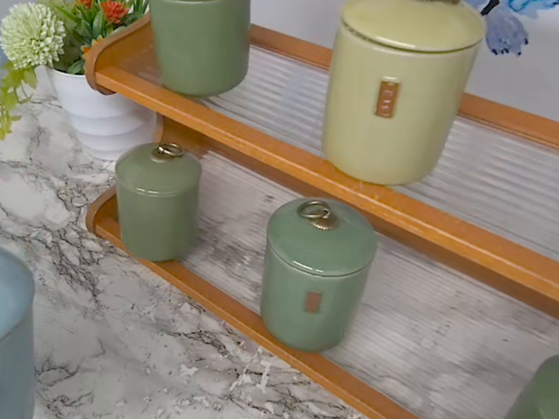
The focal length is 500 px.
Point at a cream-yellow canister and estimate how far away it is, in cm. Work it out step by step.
Position in the image: (407, 33)
Endpoints: (333, 56), (461, 101)
Span in the image = √((461 - 333)² + (101 - 56)²) = 136 px
Real span ≈ 7.4 cm
Distance = focal length · real span / span in the image = 500 · 7.4 / 136 = 27.2 cm
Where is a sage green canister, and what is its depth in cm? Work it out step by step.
Position in the image: (201, 12)
Endpoints: (151, 22), (250, 20)
Span in the image = √((250 - 151)² + (22 - 20)²) = 99 px
Real span ≈ 7.2 cm
Distance = focal length · real span / span in the image = 500 · 7.2 / 99 = 36.4 cm
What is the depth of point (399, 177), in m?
0.305
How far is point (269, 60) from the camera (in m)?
0.431
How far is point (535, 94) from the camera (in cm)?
53.2
